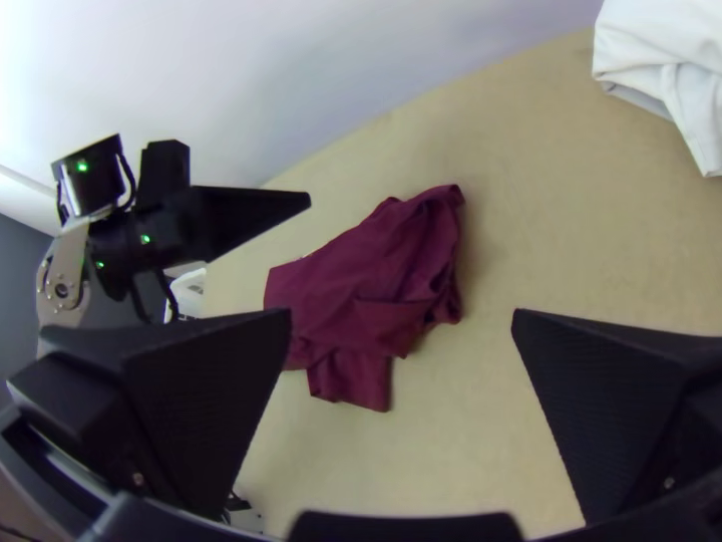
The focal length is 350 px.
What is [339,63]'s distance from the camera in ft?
1.554

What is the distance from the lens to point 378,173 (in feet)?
1.506

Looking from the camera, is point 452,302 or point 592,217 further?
point 452,302

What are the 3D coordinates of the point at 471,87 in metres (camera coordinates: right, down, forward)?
(0.136, -0.231, 0.375)

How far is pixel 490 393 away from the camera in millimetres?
290

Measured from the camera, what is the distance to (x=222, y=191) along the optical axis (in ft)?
0.710

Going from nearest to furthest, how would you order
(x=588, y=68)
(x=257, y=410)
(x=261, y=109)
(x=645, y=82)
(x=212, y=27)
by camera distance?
(x=257, y=410) → (x=645, y=82) → (x=588, y=68) → (x=212, y=27) → (x=261, y=109)

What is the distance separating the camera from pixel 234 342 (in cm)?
7.7

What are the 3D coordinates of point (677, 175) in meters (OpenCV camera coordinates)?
(0.270, -0.075, 0.194)

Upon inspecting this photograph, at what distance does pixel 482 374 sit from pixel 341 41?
1.576 ft

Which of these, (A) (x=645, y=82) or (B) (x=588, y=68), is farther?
(B) (x=588, y=68)

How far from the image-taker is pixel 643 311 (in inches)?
8.14

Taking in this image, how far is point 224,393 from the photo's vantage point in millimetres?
73

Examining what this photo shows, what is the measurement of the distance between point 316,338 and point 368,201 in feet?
0.661

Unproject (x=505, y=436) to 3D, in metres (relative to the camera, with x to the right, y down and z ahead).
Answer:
(0.125, 0.155, 0.269)

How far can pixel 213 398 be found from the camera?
6.9 centimetres

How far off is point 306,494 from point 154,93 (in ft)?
2.382

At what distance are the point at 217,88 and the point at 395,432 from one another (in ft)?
1.975

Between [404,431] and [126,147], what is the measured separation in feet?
2.710

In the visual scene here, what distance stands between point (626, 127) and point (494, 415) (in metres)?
0.301

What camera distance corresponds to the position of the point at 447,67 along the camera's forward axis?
0.463 meters

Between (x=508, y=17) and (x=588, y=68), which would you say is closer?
(x=588, y=68)

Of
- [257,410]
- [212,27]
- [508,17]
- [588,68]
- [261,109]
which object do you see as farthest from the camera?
[261,109]
